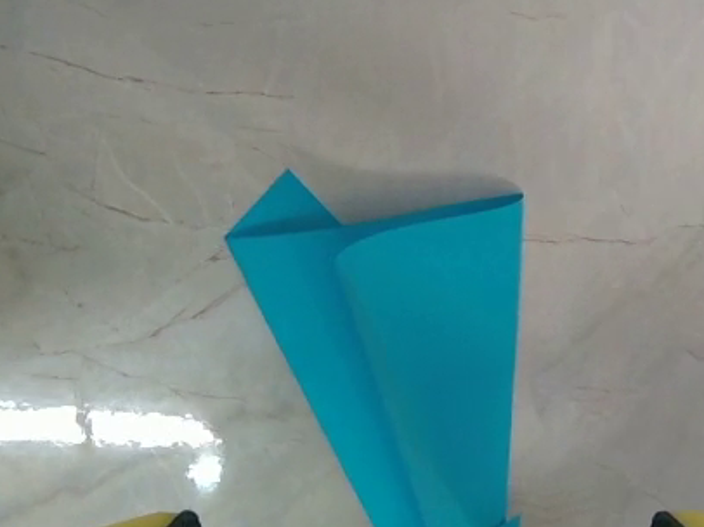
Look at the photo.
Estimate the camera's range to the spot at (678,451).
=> Approx. 25.5 cm
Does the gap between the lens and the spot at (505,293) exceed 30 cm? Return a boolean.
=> False
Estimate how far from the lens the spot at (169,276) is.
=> Approx. 13.4 cm
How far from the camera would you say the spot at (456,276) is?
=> Approx. 16.8 cm
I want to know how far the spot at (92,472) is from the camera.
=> Approx. 13.9 cm
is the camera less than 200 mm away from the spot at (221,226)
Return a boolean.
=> True
